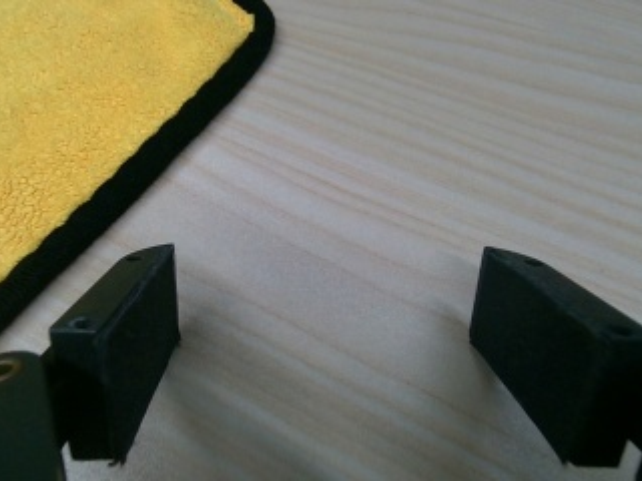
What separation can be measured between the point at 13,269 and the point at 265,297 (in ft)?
0.219

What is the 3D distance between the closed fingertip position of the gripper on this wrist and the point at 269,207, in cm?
2.3

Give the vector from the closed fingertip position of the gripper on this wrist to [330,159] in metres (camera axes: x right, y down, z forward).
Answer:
(0.004, -0.031, 0.019)

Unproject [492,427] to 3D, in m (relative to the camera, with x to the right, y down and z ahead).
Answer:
(0.037, 0.041, 0.098)

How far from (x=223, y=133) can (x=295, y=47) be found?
0.048m

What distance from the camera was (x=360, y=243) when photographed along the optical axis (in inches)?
4.66

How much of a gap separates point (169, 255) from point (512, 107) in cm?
12.2

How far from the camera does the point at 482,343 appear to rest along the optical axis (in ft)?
0.336

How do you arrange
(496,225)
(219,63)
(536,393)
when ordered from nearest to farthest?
(536,393), (496,225), (219,63)

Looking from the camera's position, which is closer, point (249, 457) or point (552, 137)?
point (249, 457)

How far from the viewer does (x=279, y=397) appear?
0.317 ft

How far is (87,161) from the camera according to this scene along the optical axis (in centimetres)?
12.5

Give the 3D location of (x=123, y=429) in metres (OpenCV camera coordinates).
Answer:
(-0.029, 0.028, 0.062)

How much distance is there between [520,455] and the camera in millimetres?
96

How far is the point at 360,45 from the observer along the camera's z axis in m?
0.160

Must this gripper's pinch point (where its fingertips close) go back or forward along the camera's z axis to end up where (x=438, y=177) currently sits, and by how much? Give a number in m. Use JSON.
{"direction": "forward", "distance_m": 0.019}

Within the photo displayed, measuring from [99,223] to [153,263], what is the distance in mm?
52

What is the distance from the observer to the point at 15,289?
0.341 ft

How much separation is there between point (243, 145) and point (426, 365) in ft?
0.267

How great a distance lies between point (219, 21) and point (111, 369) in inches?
5.77

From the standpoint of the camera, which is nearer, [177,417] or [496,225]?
[177,417]

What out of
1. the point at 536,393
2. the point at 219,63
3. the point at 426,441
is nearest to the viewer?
the point at 536,393

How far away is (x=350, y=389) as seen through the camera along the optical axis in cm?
9.9

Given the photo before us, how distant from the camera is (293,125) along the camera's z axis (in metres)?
0.138

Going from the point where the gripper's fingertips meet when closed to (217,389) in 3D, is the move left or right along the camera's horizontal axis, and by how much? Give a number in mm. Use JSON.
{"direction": "left", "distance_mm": 22}

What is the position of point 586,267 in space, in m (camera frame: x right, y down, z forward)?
(0.069, 0.007, 0.119)

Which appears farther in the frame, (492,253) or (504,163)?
(504,163)
